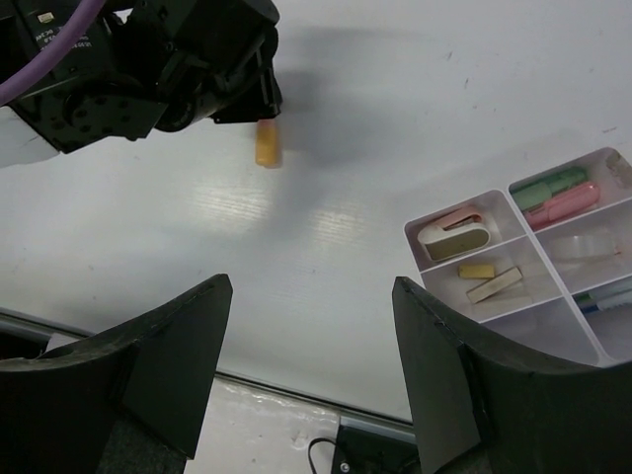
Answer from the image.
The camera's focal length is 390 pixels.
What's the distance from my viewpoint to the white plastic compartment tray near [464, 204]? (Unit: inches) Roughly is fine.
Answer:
~14in
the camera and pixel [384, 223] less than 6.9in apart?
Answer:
no
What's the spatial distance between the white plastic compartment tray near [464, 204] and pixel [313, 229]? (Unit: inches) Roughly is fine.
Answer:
~7in
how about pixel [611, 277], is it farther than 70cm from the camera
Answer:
no
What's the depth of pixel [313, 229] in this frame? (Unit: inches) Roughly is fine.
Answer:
~18in
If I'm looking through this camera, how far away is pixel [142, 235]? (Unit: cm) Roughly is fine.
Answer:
~50cm
